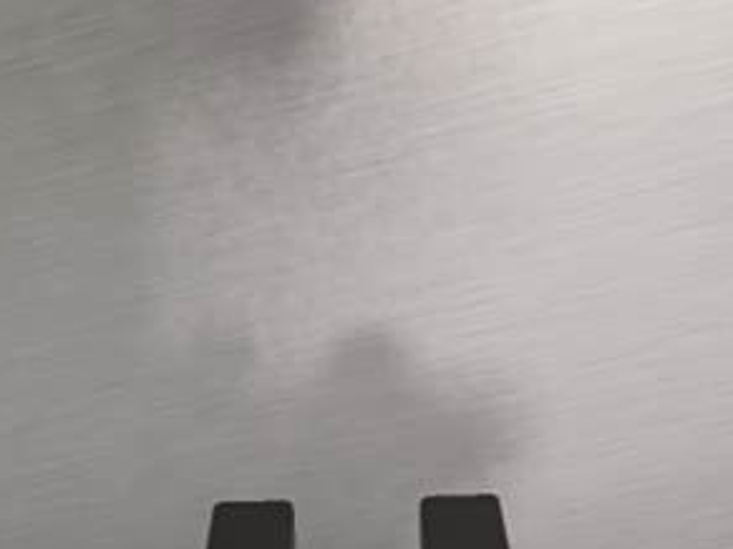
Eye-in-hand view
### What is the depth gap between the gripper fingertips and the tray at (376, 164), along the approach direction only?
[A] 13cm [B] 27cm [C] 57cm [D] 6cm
D

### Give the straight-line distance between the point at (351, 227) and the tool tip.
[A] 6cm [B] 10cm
A

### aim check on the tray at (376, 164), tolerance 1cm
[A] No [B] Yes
A

